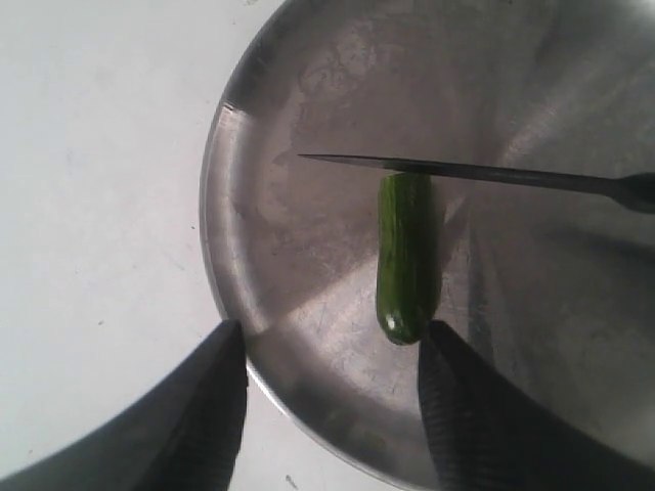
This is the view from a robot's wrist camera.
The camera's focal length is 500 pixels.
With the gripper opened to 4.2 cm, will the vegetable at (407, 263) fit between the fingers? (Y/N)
Y
